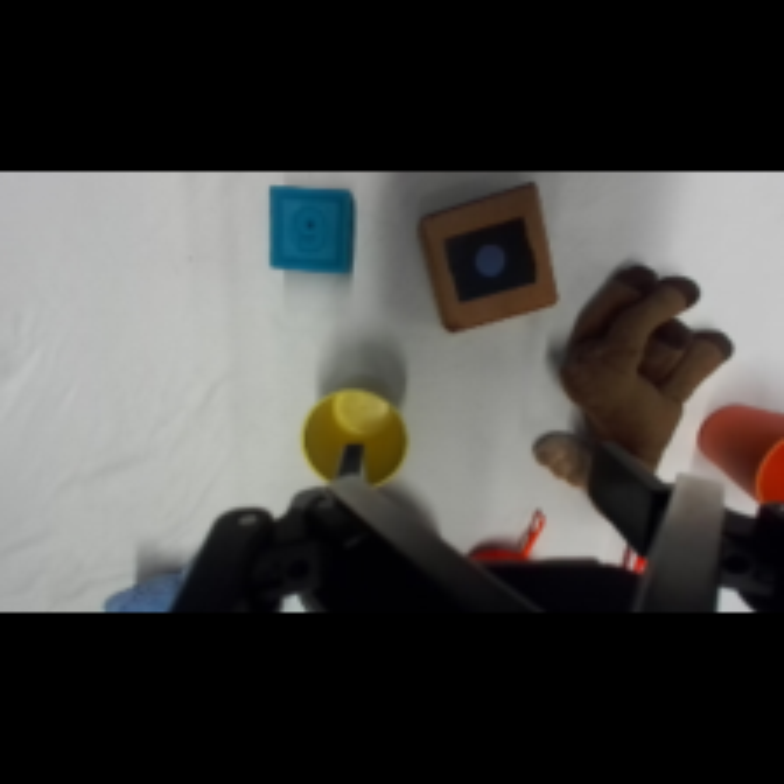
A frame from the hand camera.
how far the wooden block @ (488, 260) from the blue cube @ (313, 229)
Roughly is fine.
About 0.13 m
How wide must the gripper open to fit around the wooden block? Roughly is fine.
About 0.09 m
what is distance of the wooden block to the camera
Roughly is fine.
About 0.32 m
